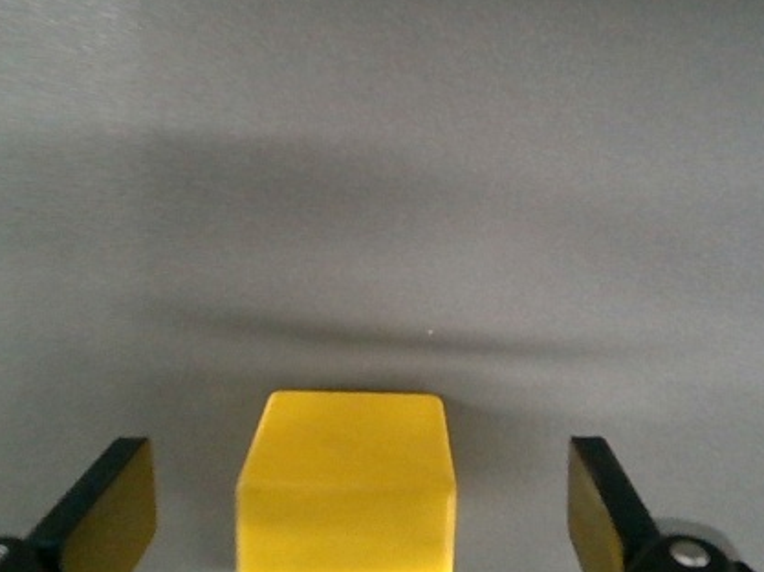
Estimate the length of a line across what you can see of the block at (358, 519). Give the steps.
Physical size ≈ 4.8 cm
Edges: (237, 519), (455, 519)
Apparent size = 455 − 237 = 218 px
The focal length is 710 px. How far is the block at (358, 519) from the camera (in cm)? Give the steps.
Distance from the camera = focal length × physical size ÷ apparent size = 710 × 4.8 ÷ 218 = 15.6 cm
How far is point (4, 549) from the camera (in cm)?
10.8
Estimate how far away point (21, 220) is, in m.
0.193
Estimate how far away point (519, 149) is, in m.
0.193
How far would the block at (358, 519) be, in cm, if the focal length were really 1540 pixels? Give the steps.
Distance from the camera = focal length × physical size ÷ apparent size = 1540 × 4.8 ÷ 218 = 33.9 cm
